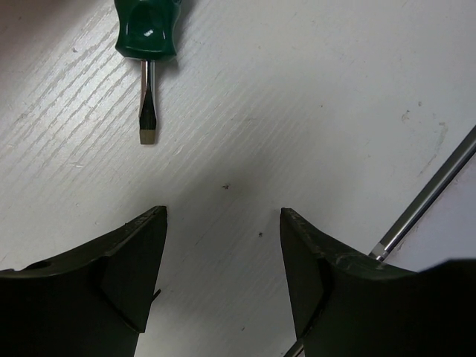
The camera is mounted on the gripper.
If detections are sorted by top-left-origin y in ascending order, which comes first, the thin metal shaft @ (147, 119) or the stubby green-handled screwdriver @ (147, 21)?
the stubby green-handled screwdriver

Using the usual image convention with the origin at the top-left corner, which has a greater row index: the stubby green-handled screwdriver @ (147, 21) or the thin metal shaft @ (147, 119)?
the thin metal shaft

